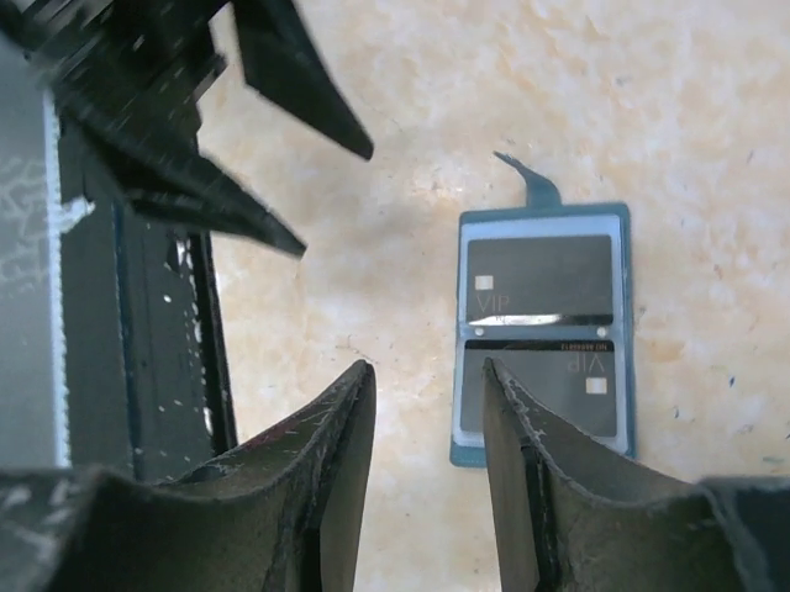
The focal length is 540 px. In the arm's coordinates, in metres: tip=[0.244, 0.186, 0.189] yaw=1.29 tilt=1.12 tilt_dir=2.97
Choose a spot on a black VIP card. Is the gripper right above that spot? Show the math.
Black VIP card: pixel (563, 369)
Where the gripper would land: (499, 404)
Offset right in the picture ~ 0.038 m
Offset up in the picture ~ 0.018 m
Picture right, in the arm's axes = (cos(yaw), sin(yaw)) = (cos(1.29), sin(1.29)) = (0.277, 0.961)
Picture up, in the arm's axes = (-sin(yaw), cos(yaw)) = (-0.961, 0.277)
Move = offset right * picture right + offset up * picture up = 0.038 * (0.277, 0.961) + 0.018 * (-0.961, 0.277) = (-0.007, 0.042) m
New position = tip + move = (0.244, 0.186) + (-0.007, 0.042) = (0.237, 0.228) m
Length of the move = sqrt((-0.007)**2 + 0.042**2) = 0.043 m
Lined up (within 0.02 m)? 0.043 >= 0.02, so no
